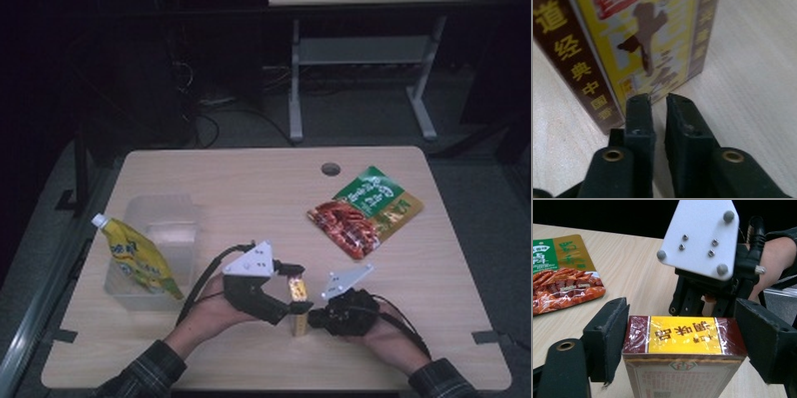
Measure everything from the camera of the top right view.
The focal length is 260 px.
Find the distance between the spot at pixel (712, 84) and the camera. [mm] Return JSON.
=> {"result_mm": 130}
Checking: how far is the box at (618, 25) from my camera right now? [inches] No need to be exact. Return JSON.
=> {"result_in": 3}
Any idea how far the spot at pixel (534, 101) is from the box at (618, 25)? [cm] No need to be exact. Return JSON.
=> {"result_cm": 8}
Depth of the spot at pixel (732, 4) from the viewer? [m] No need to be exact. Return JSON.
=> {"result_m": 0.15}
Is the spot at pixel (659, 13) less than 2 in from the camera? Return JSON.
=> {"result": false}
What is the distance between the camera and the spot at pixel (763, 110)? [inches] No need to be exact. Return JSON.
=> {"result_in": 5}
